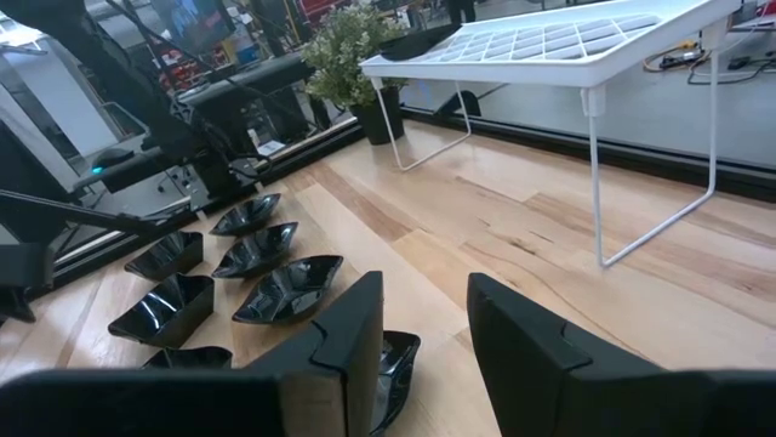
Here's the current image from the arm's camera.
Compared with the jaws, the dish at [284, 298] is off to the left.
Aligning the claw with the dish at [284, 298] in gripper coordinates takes 10.6 cm left and 13.8 cm down.
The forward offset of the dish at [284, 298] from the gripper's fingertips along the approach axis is 21.6 cm.
